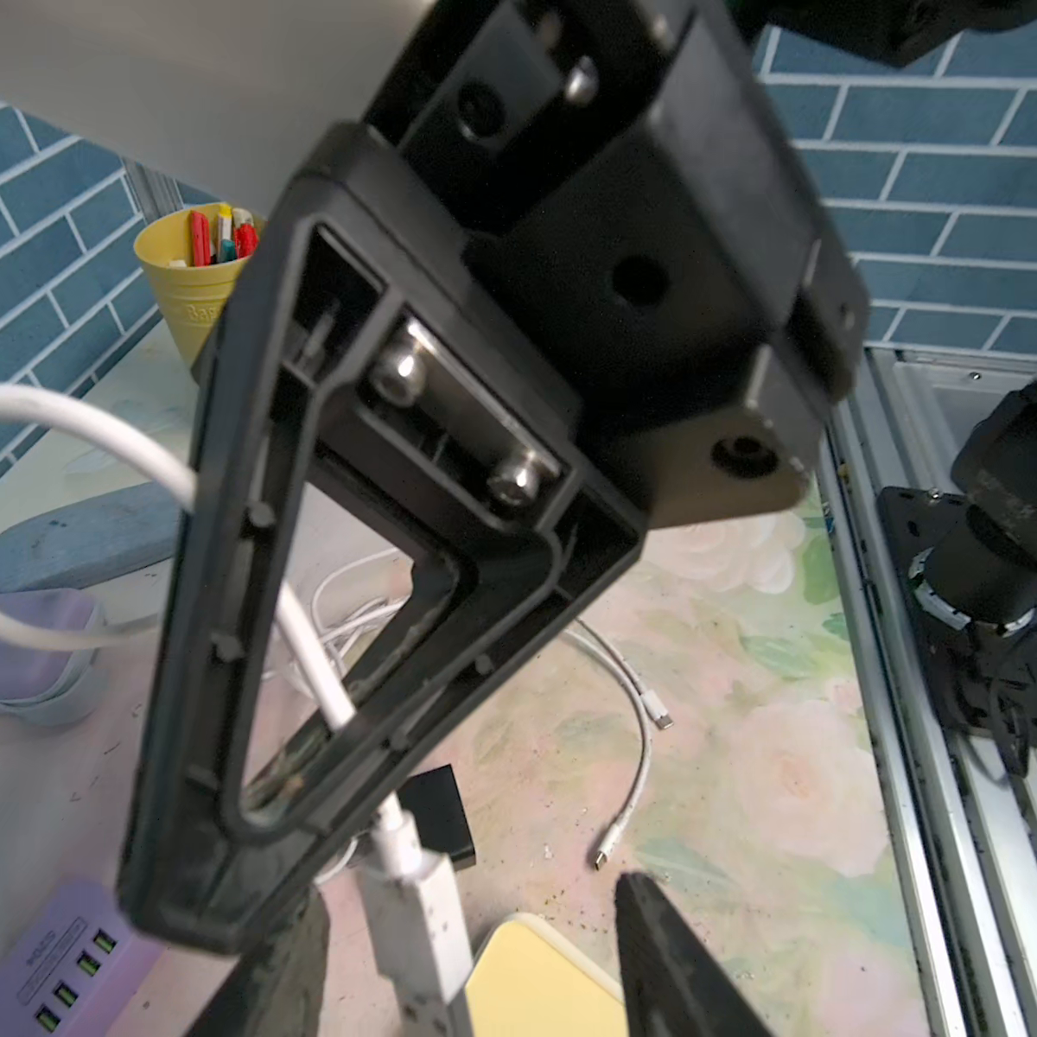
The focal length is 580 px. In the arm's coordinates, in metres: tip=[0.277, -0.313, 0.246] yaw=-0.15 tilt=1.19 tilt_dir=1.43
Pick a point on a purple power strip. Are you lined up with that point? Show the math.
Purple power strip: at (66, 981)
Going straight down, the gripper lands at: (471, 884)
Error right in the image ≈ -0.186 m
Error up in the image ≈ 0.013 m, after correcting for the viewing angle (in raw pixels, the point is below the landing spot)
Image right, in the arm's axes = (cos(yaw), sin(yaw)) = (cos(-0.15), sin(-0.15)) = (0.989, -0.149)
Image up, in the arm's axes = (-sin(yaw), cos(yaw)) = (0.149, 0.989)
Move = error right × image right + error up × image up = -0.186 × (0.989, -0.149) + 0.013 × (0.149, 0.989) = (-0.182, 0.041) m
New position = tip + move = (0.277, -0.313) + (-0.182, 0.041) = (0.095, -0.272) m
Length of the move = √((-0.182)² + 0.041²) = 0.187 m
Lined up (within 0.02 m)? 0.187 ≥ 0.02, so no
